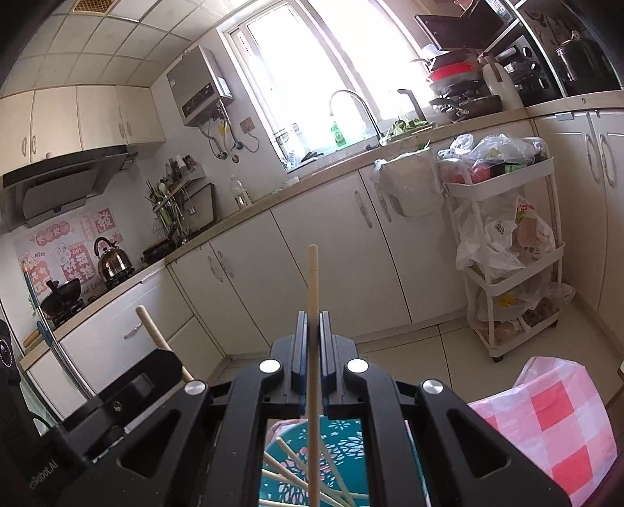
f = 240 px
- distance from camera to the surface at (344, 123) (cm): 121.8
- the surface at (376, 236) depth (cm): 84.5
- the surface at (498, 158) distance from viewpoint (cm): 41.3
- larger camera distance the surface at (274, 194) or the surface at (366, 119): surface at (366, 119)
